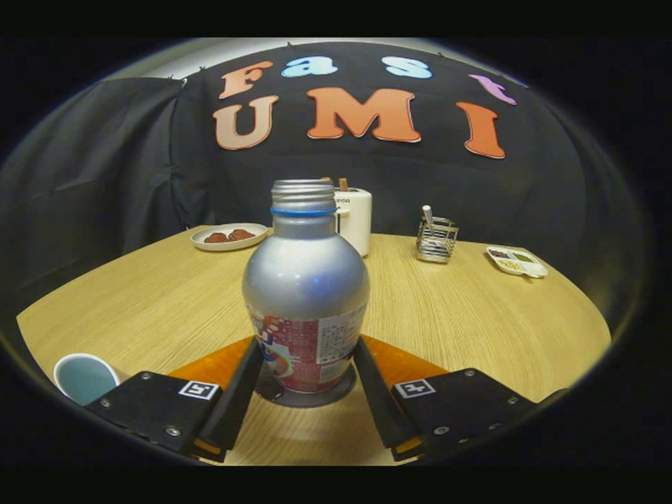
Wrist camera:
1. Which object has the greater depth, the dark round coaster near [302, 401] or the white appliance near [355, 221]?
white appliance
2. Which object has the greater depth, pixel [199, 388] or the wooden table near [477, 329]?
wooden table near [477, 329]
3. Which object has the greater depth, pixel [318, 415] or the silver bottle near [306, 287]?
pixel [318, 415]
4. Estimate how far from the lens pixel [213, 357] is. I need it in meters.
0.10
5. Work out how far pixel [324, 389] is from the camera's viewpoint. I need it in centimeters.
14
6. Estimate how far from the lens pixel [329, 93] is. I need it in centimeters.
56
